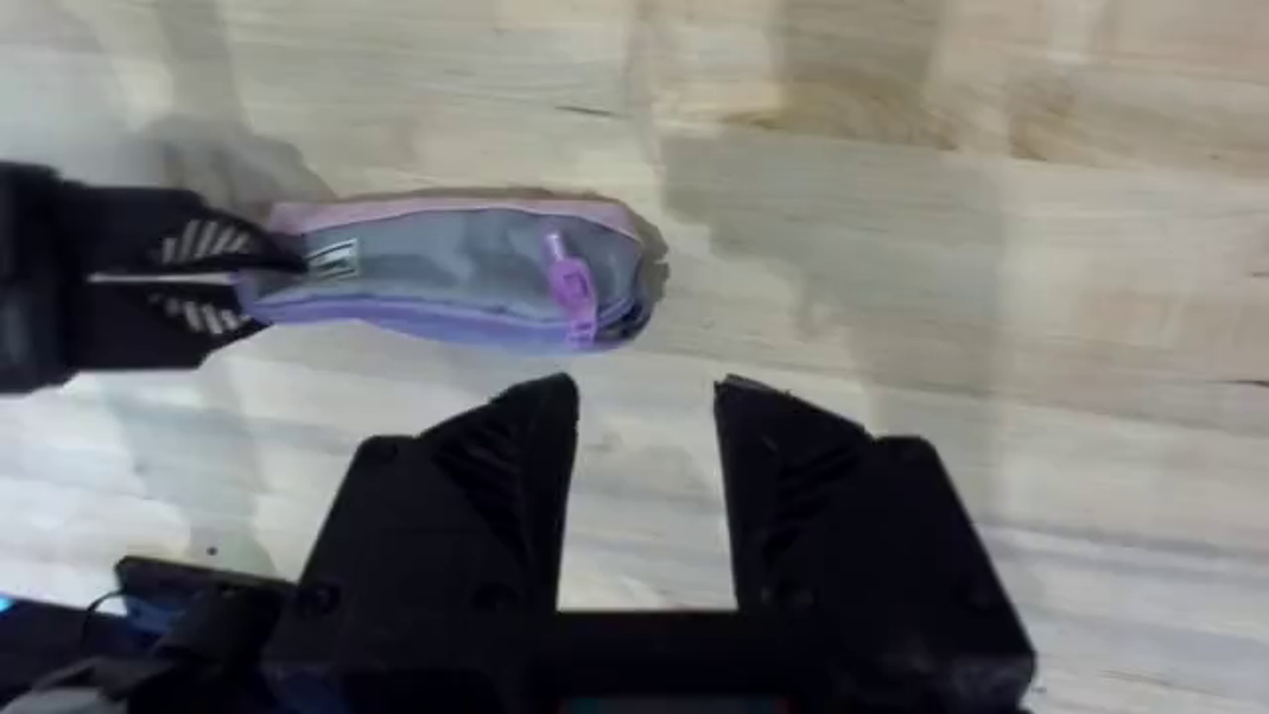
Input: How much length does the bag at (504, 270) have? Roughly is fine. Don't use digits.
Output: Seven inches
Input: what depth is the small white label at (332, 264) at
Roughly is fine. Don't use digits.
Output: Fifteen inches
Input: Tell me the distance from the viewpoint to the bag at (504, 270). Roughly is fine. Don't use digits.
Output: Fourteen inches
